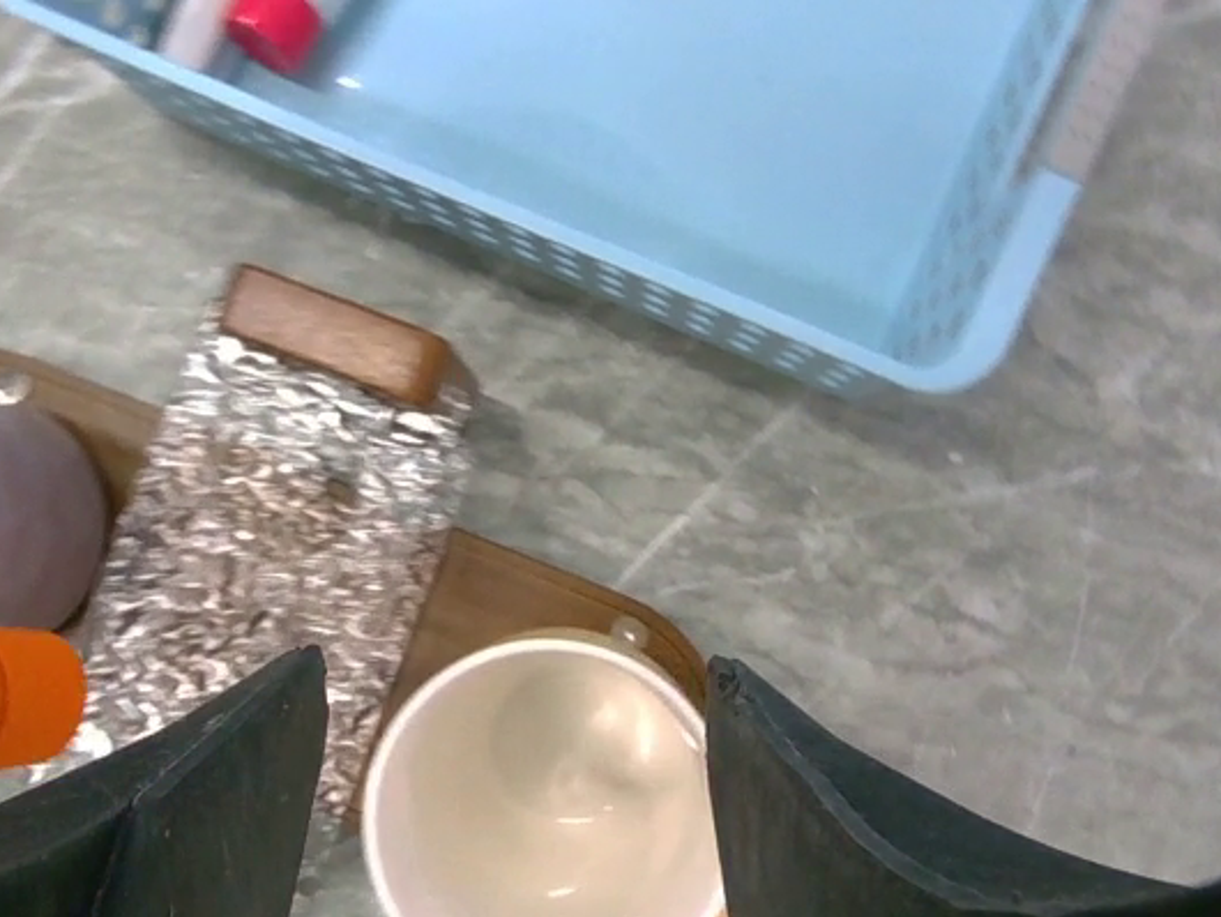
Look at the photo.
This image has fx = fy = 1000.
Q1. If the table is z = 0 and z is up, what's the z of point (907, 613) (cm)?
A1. 0.0 cm

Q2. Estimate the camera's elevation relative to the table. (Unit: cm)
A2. 34.4 cm

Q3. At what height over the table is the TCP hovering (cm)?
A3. 19.5 cm

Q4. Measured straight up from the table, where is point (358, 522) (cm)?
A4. 8.6 cm

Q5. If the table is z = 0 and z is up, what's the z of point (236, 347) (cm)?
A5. 9.1 cm

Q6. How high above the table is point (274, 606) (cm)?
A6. 8.5 cm

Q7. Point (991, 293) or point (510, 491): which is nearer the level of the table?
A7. Point (510, 491)

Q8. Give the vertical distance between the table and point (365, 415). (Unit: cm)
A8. 8.8 cm

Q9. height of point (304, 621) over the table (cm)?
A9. 8.5 cm

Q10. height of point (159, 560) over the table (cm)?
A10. 8.5 cm

